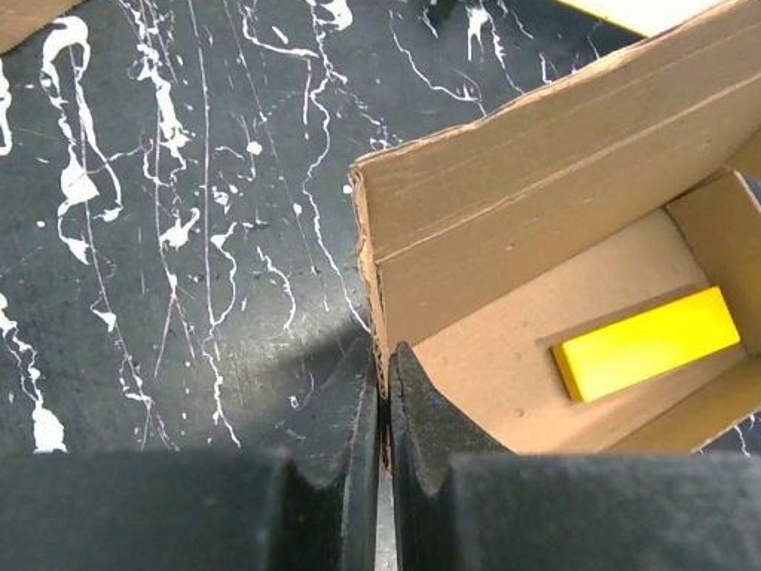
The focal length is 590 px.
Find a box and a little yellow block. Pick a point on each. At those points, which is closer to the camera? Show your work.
Box: at (523, 228), depth ≈ 18.1 cm
Little yellow block: at (642, 347), depth ≈ 28.0 cm
Comparison: 18.1 < 28.0
Answer: box
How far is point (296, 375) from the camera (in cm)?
26.2
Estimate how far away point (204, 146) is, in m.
0.28
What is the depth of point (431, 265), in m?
0.16
